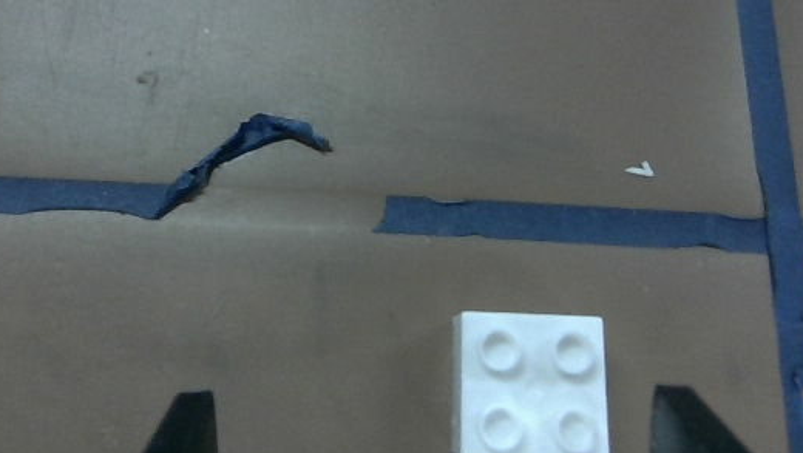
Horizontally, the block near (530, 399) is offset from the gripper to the right.
